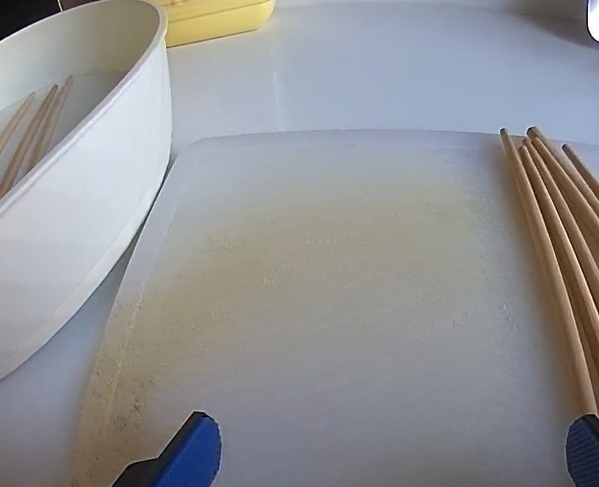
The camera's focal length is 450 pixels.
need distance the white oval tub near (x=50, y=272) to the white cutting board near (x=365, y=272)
Approx. 4.9 inches.
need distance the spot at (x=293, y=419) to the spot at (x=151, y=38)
Approx. 8.9 inches.
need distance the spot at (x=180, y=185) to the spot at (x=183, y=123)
Approx. 2.9 inches.
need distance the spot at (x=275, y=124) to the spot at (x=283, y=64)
Approx. 3.3 inches.
